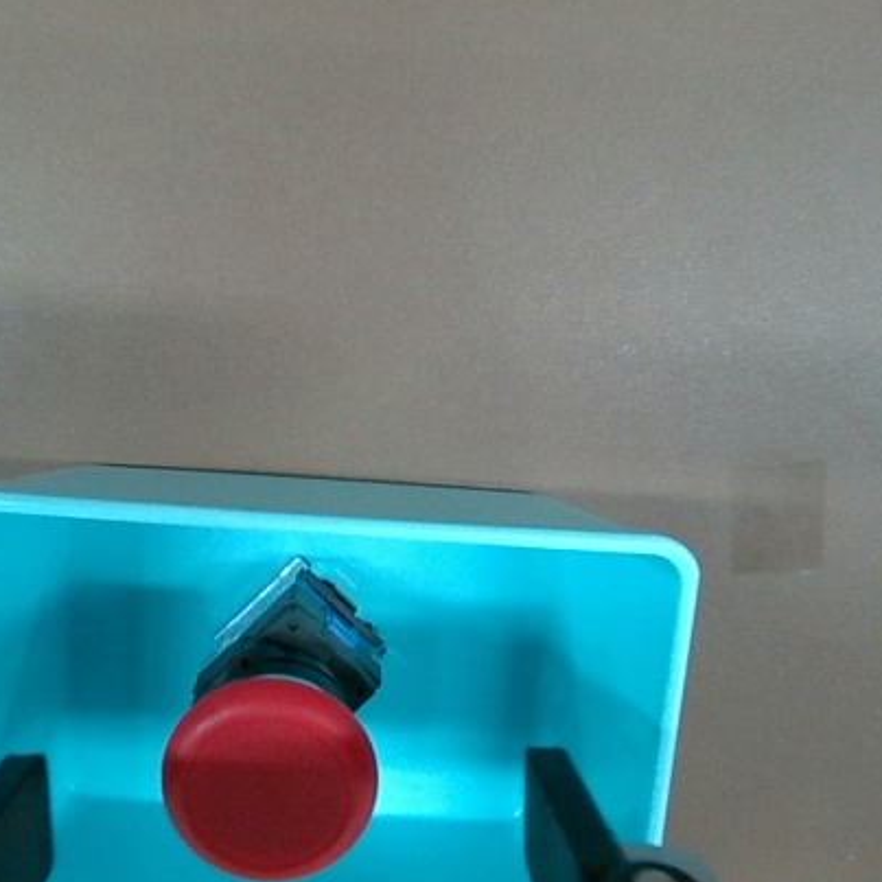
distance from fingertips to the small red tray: Not in this picture.
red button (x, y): (x=268, y=775)
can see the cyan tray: Yes.
